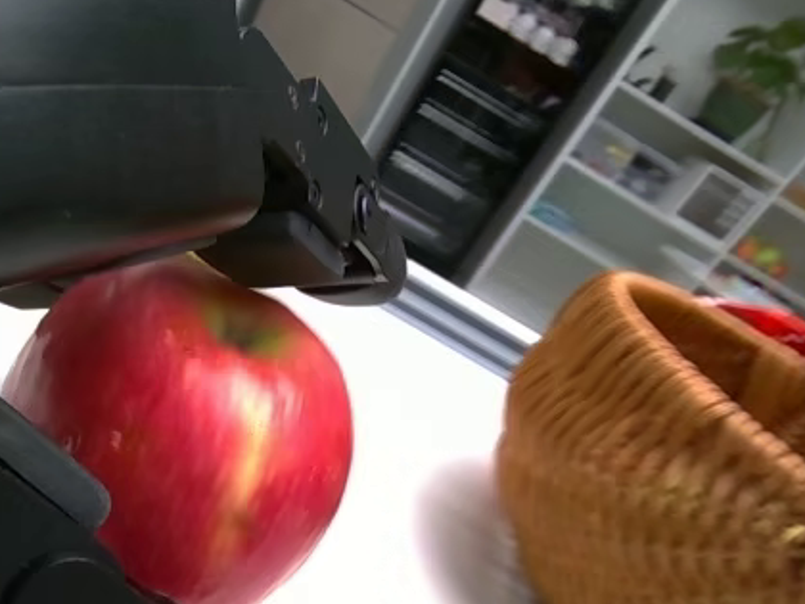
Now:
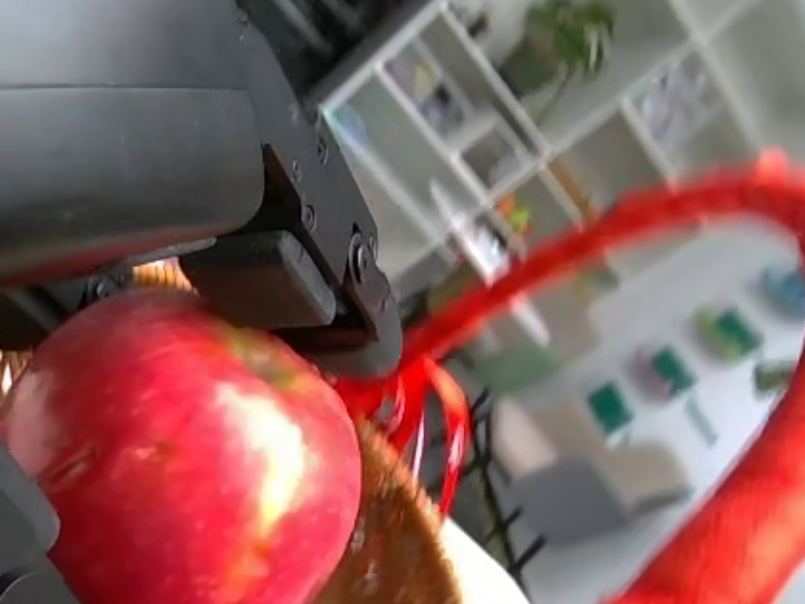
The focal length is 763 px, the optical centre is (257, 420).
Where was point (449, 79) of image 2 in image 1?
[645, 146]
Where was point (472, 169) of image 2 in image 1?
[696, 224]
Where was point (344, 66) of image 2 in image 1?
[530, 169]
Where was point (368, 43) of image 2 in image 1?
[551, 140]
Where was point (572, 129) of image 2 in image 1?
[804, 152]
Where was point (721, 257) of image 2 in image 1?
out of view
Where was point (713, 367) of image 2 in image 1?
out of view
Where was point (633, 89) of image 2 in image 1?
out of view
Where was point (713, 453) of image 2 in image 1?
out of view
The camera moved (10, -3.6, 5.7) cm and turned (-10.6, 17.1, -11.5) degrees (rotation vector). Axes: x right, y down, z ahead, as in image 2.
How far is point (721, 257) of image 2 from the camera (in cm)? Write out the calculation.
In image 1: out of view, so can't triangulate
Estimated depth ≈ 327.2 cm
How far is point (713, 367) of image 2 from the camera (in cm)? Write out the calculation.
In image 1: out of view, so can't triangulate
Estimated depth ≈ 299.1 cm
